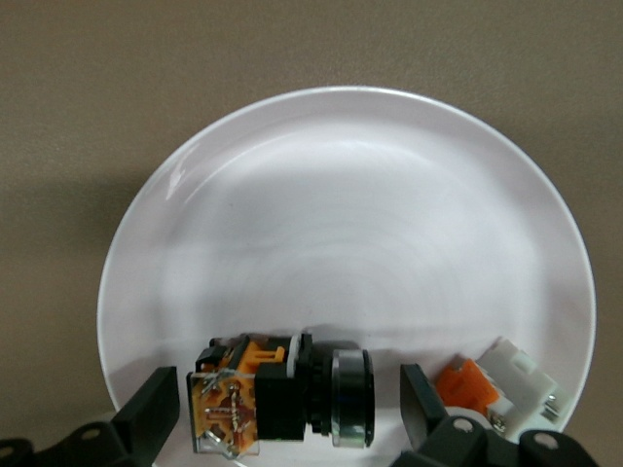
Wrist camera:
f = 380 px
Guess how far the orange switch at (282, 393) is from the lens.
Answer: 13.2 cm
